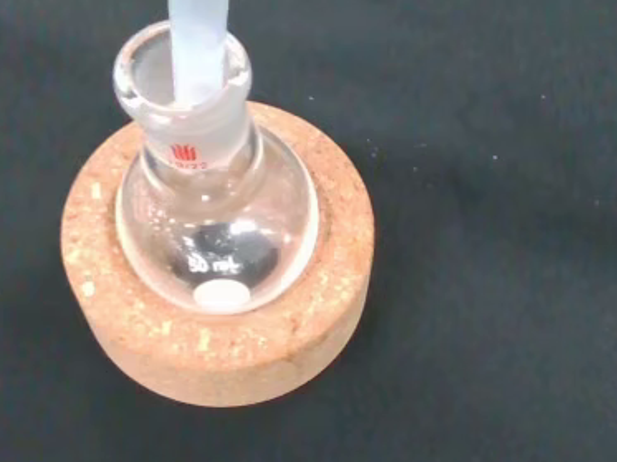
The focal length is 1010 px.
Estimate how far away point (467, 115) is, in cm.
31.6
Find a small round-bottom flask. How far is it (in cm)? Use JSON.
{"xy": [215, 202], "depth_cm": 23.0}
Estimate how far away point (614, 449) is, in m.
0.28
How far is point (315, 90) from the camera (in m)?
0.31
